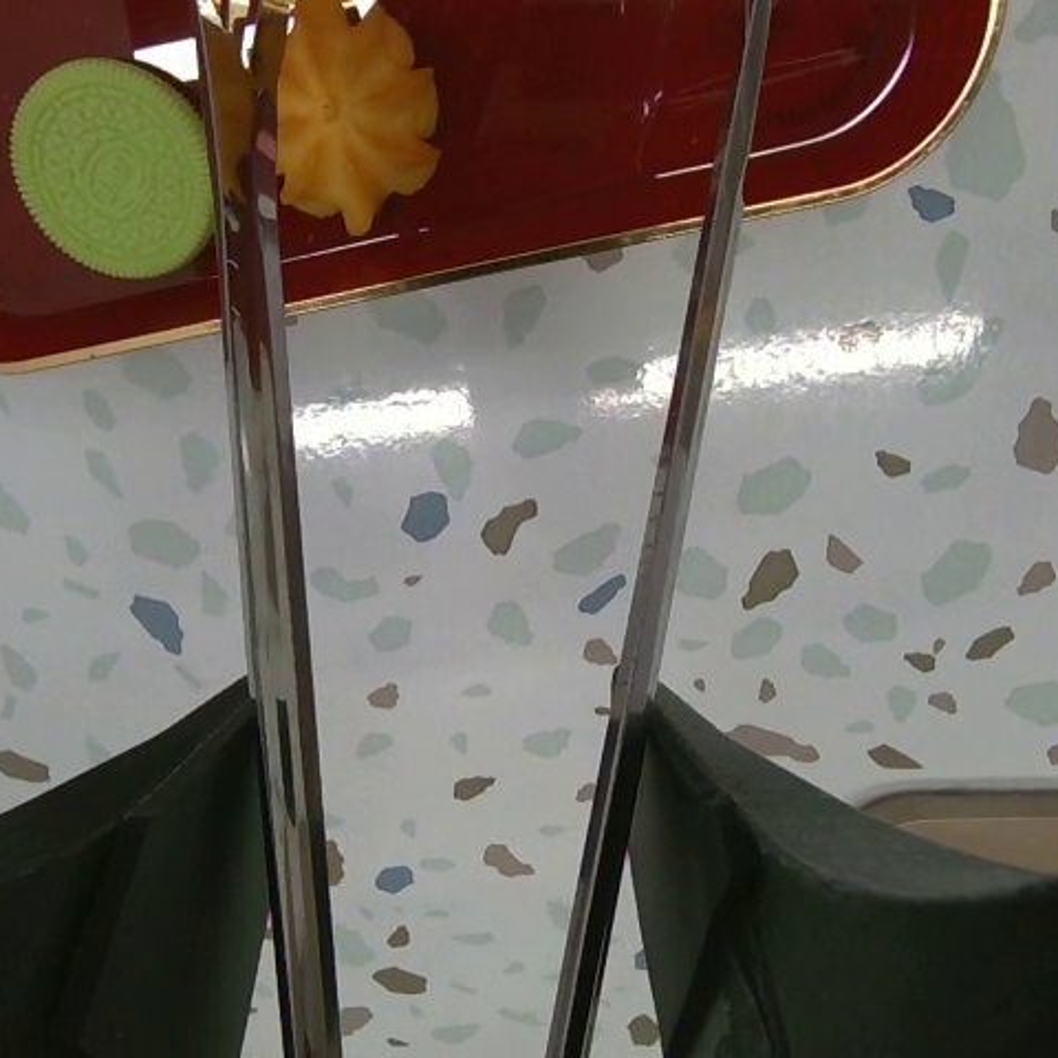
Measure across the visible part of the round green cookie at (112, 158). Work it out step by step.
True size ≈ 4.3 cm
Edge pixels: (112, 60), (112, 274)
Apparent size = 274 − 60 = 214 px
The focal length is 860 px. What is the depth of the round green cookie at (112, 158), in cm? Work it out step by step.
Distance = focal length × true size ÷ apparent size = 860 × 4.3 ÷ 214 = 17.3 cm
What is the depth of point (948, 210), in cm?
18.9
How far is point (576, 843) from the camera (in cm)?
28.9
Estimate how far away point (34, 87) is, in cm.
17.5
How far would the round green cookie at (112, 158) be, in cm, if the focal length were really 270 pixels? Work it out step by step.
Distance = focal length × true size ÷ apparent size = 270 × 4.3 ÷ 214 = 5.4 cm
